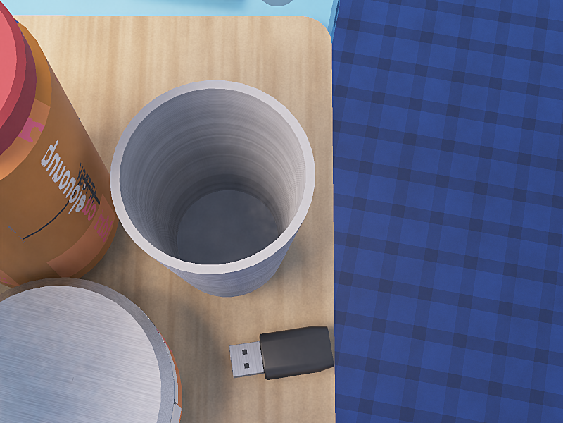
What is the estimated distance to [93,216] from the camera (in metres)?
0.34

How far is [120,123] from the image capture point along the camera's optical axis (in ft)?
1.30

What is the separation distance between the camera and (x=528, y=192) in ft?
3.53

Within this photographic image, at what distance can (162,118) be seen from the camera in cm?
31.9

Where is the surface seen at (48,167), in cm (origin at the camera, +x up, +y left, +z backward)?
(1.3, 6.9, -28.3)

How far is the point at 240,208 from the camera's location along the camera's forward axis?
381 mm

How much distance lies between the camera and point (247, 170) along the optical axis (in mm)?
364

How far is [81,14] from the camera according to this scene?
1.362ft

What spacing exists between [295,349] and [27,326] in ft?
0.32

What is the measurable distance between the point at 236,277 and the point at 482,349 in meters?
0.76

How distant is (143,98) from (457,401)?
700mm

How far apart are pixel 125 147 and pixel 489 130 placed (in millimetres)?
845

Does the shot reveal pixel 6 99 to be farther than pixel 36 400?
No

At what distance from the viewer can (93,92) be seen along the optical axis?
401 mm

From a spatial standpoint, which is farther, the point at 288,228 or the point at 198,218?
the point at 198,218

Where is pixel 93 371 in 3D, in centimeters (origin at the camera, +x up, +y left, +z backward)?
(-5.6, 6.6, -33.1)
